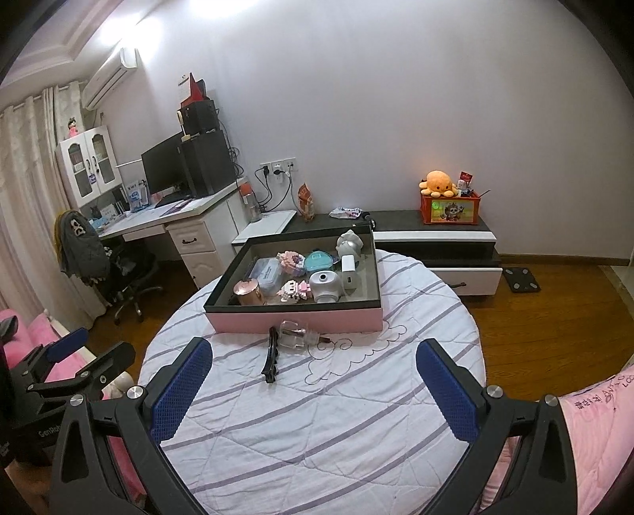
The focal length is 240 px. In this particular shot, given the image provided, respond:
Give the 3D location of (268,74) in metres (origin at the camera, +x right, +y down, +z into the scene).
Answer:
(-0.257, -1.154, 1.072)

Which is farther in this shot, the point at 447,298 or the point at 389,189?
the point at 389,189

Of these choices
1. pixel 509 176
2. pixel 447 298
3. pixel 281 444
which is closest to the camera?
pixel 281 444

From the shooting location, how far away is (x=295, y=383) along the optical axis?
0.960 ft

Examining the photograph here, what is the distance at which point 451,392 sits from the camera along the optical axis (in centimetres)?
7.3

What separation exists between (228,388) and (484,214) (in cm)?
163.7

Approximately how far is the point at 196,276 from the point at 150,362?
3.786ft

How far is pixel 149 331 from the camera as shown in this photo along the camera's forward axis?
1493 millimetres

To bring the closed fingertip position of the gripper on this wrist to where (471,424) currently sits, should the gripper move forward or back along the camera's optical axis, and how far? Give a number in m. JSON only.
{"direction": "back", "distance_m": 0.073}

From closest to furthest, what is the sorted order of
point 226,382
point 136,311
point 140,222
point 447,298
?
1. point 226,382
2. point 447,298
3. point 140,222
4. point 136,311

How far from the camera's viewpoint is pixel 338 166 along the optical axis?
1.35 metres

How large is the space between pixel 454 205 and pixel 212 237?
1297 mm

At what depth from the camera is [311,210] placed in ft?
4.84

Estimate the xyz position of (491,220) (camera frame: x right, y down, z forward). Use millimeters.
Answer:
(1171, -335, 1254)

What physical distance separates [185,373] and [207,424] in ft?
0.80

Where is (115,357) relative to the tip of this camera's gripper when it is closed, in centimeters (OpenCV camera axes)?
(-13.1, 2.0, -1.5)

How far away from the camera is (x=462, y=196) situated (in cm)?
109.7

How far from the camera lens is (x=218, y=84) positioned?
1139 mm

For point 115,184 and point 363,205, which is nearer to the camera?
point 363,205

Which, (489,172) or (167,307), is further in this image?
(167,307)

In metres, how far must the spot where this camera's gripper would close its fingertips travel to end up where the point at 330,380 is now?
0.19

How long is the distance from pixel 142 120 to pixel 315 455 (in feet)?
7.70

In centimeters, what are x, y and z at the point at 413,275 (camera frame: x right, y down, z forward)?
(18.2, 0.7, 41.5)

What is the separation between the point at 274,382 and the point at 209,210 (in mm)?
1138

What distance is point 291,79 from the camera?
3.521ft

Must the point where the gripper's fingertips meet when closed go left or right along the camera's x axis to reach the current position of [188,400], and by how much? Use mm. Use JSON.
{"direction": "left", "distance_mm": 51}

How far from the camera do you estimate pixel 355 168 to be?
1330 mm
